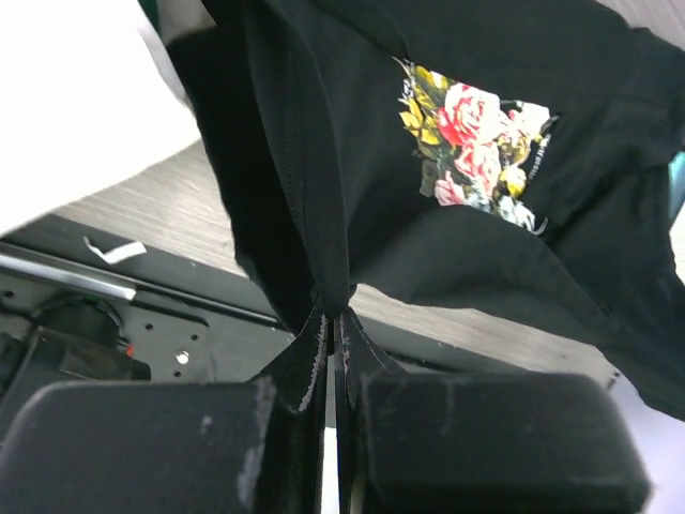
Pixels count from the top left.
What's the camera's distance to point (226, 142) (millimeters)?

It's about 269 millimeters away.

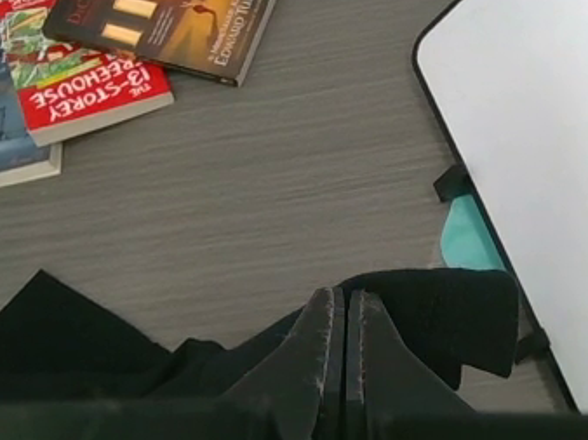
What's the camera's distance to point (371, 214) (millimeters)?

It's about 560 millimeters away.

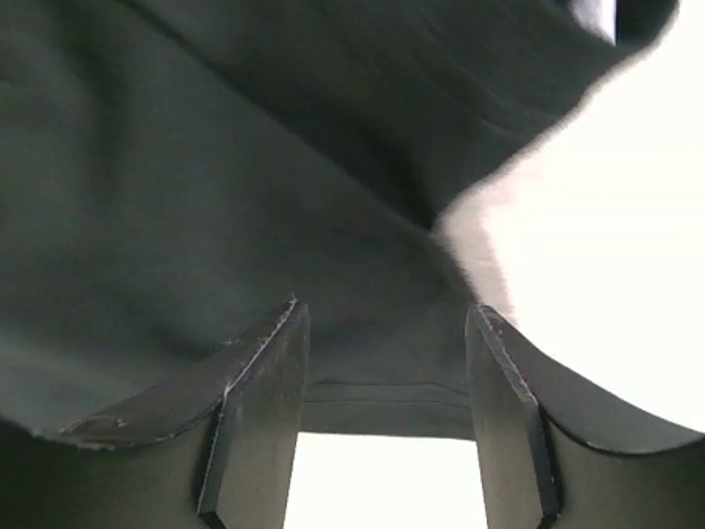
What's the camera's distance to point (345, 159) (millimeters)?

It's about 172 millimeters away.

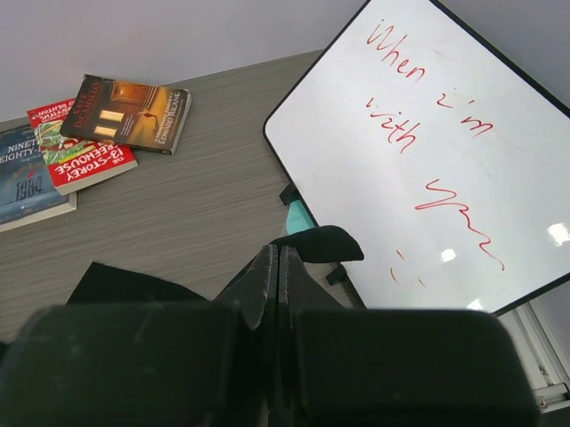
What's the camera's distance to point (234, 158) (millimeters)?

It's about 593 millimeters away.

